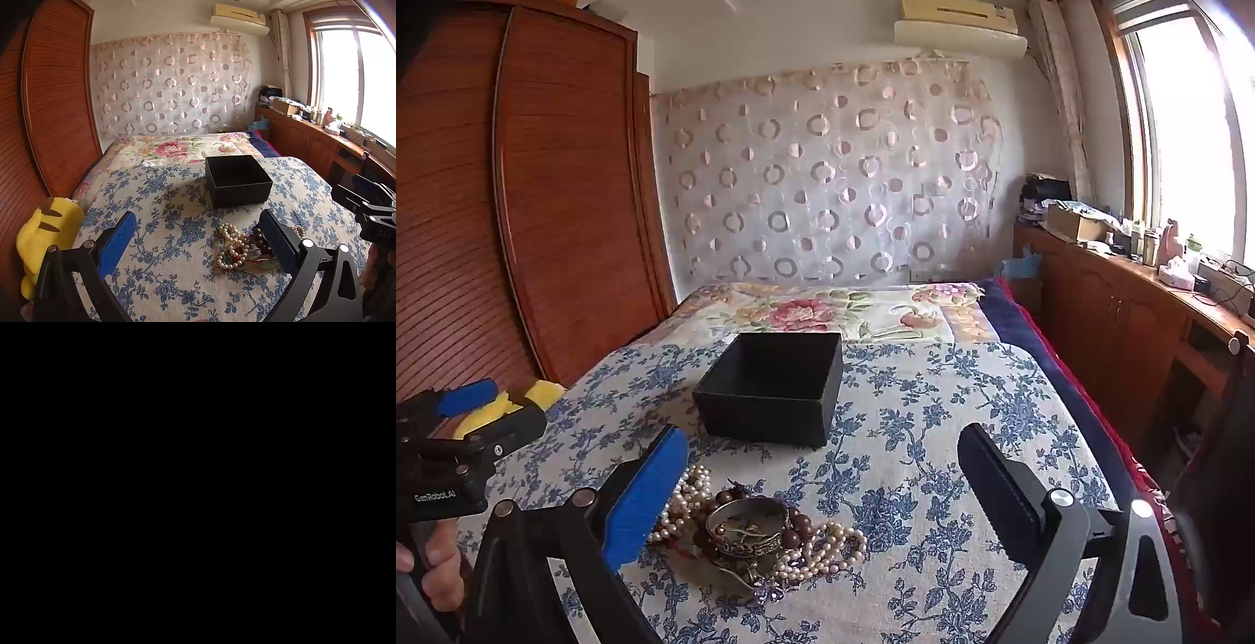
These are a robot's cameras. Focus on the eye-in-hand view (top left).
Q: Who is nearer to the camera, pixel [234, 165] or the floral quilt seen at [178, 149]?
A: Pixel [234, 165] is closer.
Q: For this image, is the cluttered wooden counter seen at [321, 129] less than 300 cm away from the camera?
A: Yes
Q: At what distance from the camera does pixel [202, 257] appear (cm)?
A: Maybe 21.6 cm.
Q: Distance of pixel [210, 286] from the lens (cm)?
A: The depth is 17.1 cm.
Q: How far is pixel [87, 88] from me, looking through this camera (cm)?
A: I'd estimate 86.2 cm.
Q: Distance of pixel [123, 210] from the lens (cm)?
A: Maybe 30.3 cm.
